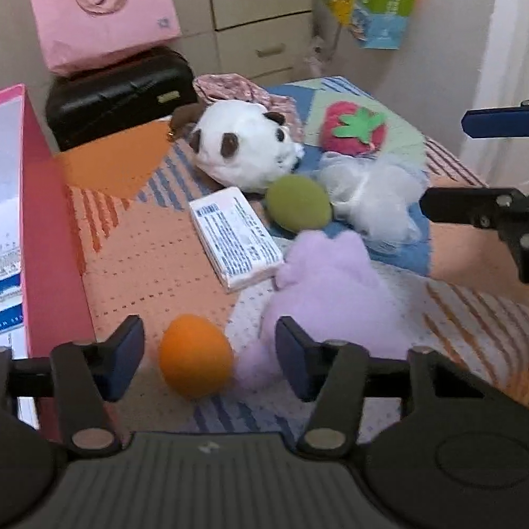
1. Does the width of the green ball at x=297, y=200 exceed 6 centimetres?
No.
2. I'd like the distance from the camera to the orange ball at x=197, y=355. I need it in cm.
The distance between the lens and the orange ball at x=197, y=355 is 19.9 centimetres.
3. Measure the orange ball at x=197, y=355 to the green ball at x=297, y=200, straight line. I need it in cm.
The straight-line distance between the orange ball at x=197, y=355 and the green ball at x=297, y=200 is 12.8 centimetres.
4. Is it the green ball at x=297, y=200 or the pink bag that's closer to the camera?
Checking the green ball at x=297, y=200 against the pink bag, the one with less depth is the green ball.
